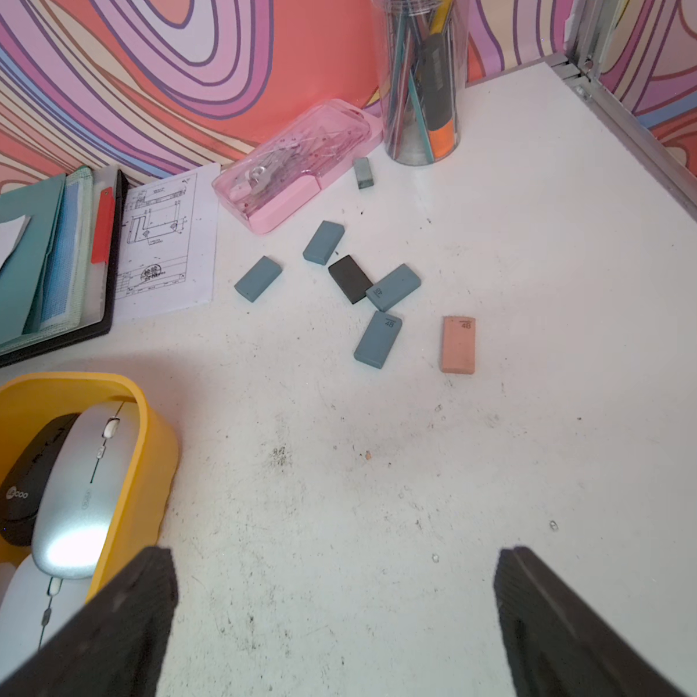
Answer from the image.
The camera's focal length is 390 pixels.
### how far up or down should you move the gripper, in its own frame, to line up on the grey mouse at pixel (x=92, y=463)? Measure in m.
For the arm to point straight at the grey mouse at pixel (x=92, y=463), its up/down shift in the gripper frame is 0.100 m down.

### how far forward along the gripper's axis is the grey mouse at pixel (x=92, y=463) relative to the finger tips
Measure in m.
It's 0.145 m.

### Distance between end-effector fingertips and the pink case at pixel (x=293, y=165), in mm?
445 mm, roughly.

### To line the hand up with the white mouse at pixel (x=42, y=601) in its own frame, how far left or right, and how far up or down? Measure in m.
To center the white mouse at pixel (x=42, y=601) on the tool axis, the gripper moves 0.194 m to the left and 0.159 m down.

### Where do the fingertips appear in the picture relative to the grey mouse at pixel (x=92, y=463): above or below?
The fingertips appear below the grey mouse at pixel (x=92, y=463) in the picture.

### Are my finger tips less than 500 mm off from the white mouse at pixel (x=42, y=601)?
Yes

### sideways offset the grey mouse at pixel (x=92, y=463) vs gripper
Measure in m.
0.176 m to the left to line up with the grey mouse at pixel (x=92, y=463).

